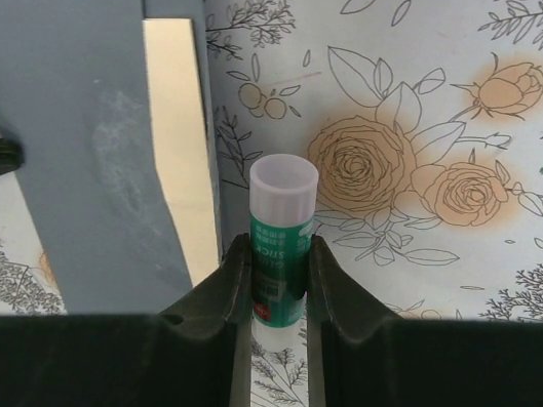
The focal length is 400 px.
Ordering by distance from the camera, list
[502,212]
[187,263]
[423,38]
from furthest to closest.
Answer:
[187,263] → [502,212] → [423,38]

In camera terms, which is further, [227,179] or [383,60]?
[227,179]

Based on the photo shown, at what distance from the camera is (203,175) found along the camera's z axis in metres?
0.17

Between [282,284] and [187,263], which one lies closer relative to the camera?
[282,284]

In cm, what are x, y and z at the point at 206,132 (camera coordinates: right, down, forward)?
(-2.5, -2.8, 16.0)

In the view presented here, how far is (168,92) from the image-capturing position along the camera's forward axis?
0.16 meters

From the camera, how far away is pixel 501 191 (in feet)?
0.46

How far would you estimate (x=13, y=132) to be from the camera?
0.19 meters

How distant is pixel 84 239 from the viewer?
0.21m

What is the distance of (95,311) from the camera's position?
0.780 ft

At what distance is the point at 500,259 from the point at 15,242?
0.24m

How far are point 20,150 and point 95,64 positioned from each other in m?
0.07

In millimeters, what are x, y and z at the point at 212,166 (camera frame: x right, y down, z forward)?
(-24, -15, 169)

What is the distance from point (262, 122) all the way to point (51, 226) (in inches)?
5.19

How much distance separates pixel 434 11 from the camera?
12.0cm

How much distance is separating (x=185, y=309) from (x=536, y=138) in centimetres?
12.3

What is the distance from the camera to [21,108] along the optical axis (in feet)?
0.59

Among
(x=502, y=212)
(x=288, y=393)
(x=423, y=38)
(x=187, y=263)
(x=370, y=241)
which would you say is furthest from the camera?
(x=288, y=393)

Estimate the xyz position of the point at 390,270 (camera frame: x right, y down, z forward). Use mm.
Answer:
(51, 28, 170)

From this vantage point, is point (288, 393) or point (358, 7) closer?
point (358, 7)

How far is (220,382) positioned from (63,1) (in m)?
0.16

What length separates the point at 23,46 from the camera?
0.16m

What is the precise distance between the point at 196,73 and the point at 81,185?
0.276ft
